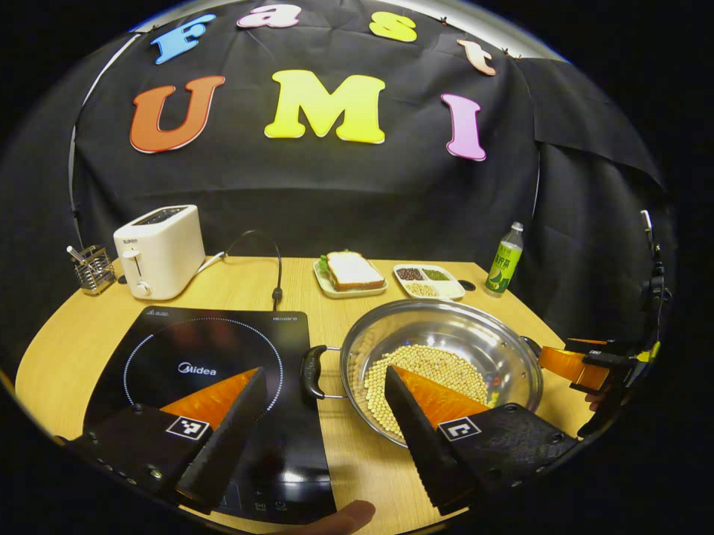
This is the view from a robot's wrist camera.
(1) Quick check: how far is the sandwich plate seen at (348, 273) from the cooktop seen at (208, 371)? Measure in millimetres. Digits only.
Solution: 328
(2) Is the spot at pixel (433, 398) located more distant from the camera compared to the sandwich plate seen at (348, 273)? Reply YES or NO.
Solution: NO.
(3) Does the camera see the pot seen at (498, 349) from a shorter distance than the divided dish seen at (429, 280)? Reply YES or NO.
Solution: YES.
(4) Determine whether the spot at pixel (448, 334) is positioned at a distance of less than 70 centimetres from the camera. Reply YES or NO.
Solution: YES.
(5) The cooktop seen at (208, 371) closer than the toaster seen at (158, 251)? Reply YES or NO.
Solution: YES.
